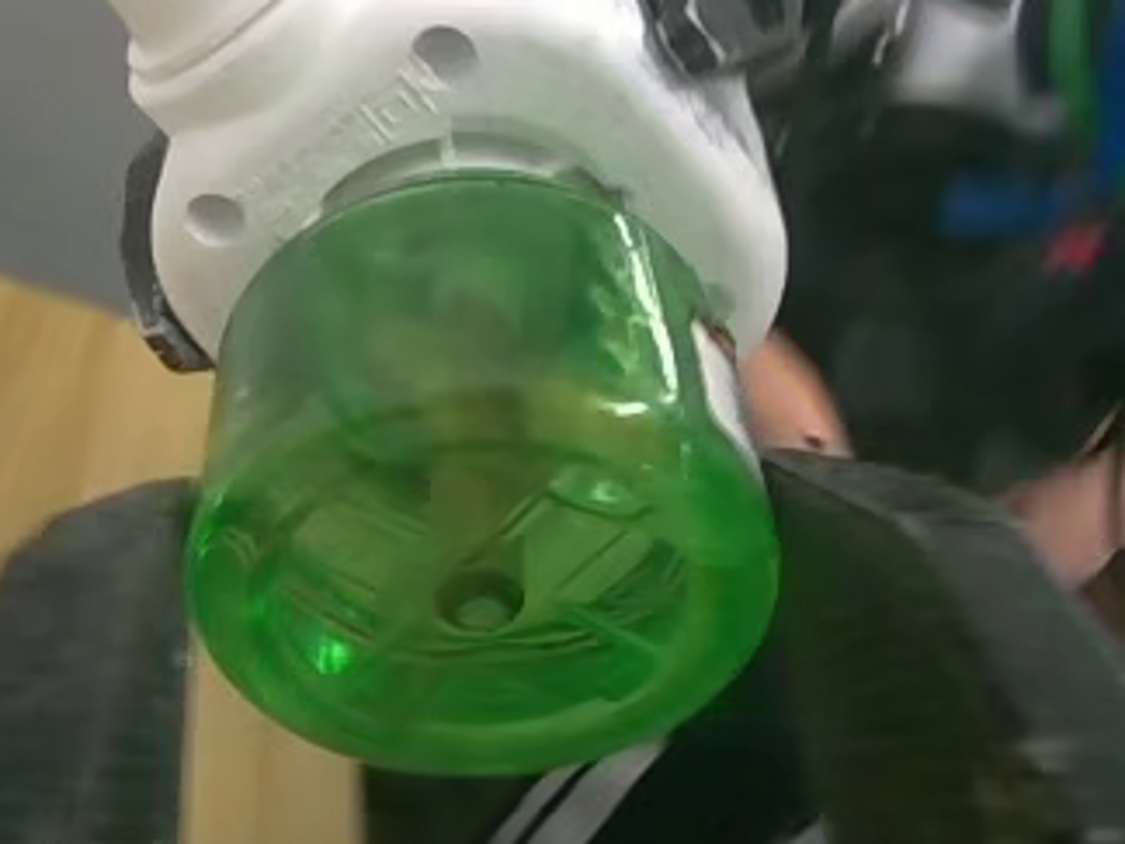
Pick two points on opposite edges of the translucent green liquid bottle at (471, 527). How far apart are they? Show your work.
Physical size ≈ 4.7 cm
Edge pixels: (386, 194), (534, 769)
Apparent size = √((534 - 386)² + (769 - 194)²) = 594 px
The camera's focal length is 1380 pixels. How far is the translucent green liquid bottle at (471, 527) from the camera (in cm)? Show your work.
Distance = focal length × physical size / apparent size = 1380 × 4.7 / 594 = 10.9 cm
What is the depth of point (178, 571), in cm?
9.2
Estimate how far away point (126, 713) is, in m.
0.07
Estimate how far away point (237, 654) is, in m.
0.10
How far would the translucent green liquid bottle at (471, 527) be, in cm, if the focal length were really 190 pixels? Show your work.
Distance = focal length × physical size / apparent size = 190 × 4.7 / 594 = 1.5 cm
